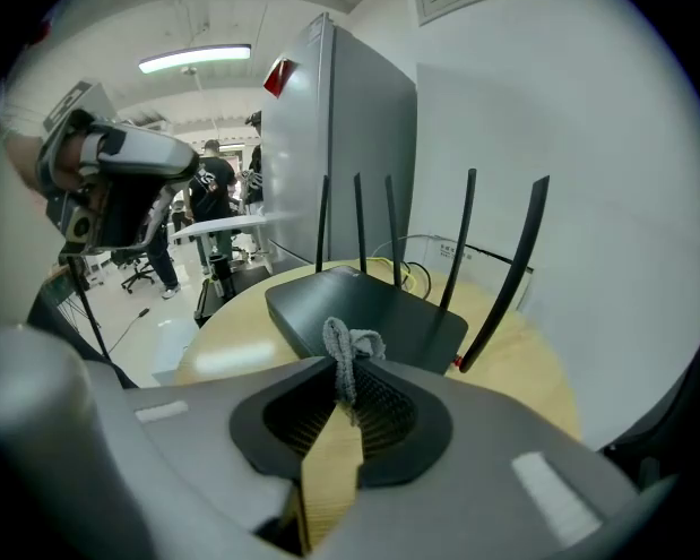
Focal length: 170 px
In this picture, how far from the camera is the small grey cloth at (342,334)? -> 4.3 inches.
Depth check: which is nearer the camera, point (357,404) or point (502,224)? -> Point (357,404).
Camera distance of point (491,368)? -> 6.6 inches.
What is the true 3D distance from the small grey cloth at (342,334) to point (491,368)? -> 8.2 inches.
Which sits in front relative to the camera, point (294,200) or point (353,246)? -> Point (294,200).
